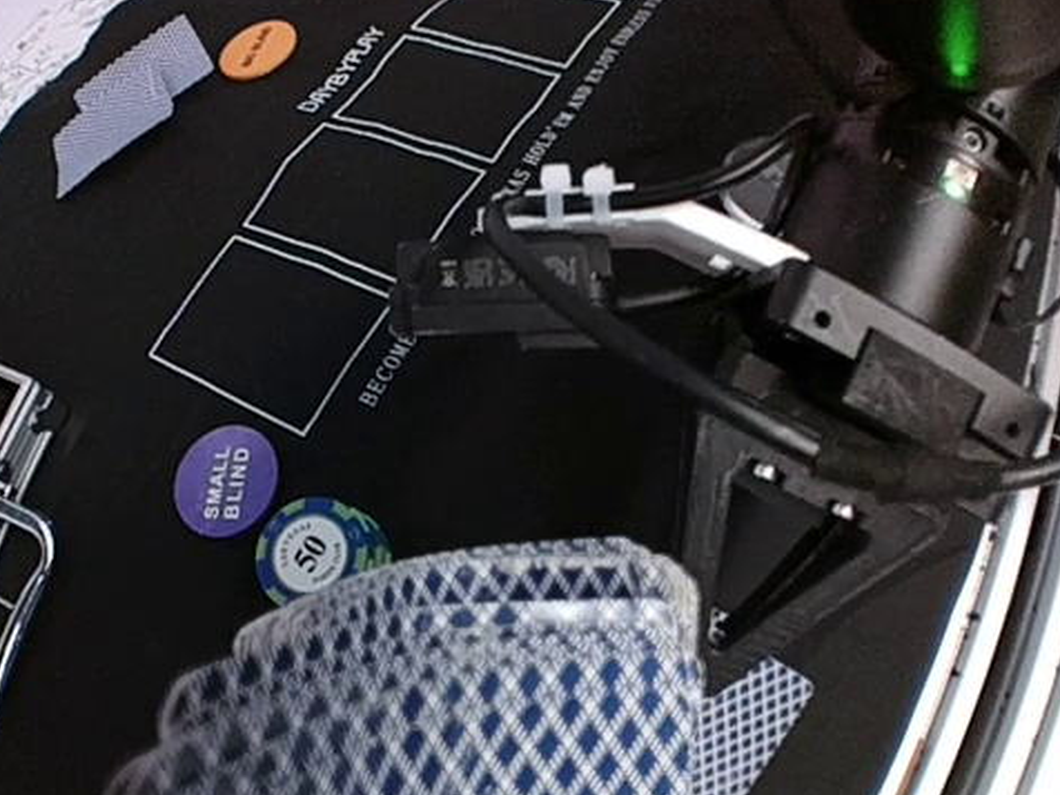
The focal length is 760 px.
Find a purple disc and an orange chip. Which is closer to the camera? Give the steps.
Purple disc: at (226, 477), depth ≈ 28.8 cm
Orange chip: at (261, 47), depth ≈ 37.2 cm
Compare the depths: 28.8 < 37.2
Answer: purple disc
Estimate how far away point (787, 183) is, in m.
0.17
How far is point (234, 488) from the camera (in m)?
0.29
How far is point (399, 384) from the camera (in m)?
0.29
